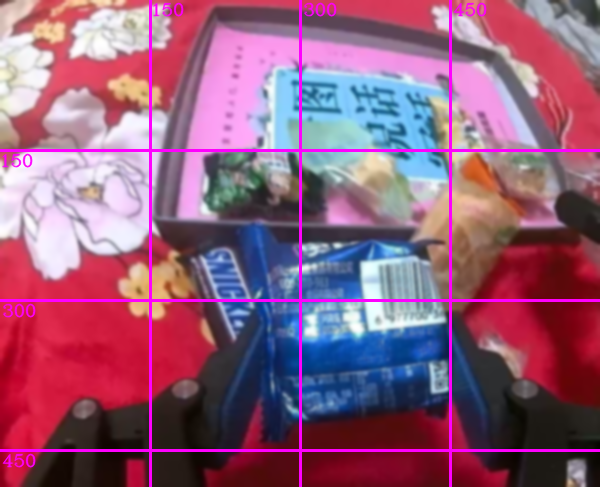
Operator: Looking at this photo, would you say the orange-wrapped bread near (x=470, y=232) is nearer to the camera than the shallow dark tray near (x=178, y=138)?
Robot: yep
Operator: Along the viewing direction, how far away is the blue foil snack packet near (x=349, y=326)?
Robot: 10.0 cm
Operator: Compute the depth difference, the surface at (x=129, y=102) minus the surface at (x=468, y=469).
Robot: 6.0 cm
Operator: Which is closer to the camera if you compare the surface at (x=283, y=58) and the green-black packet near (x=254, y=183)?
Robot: the green-black packet near (x=254, y=183)
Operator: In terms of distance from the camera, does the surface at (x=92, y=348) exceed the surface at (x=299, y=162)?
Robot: nope
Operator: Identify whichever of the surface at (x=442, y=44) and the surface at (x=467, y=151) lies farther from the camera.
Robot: the surface at (x=442, y=44)
